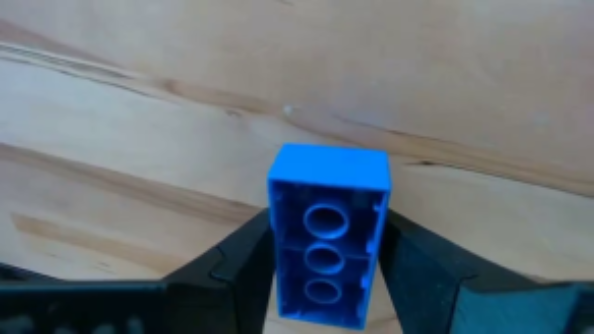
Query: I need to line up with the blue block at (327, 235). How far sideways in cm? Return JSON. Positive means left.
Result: {"left_cm": 0.4}
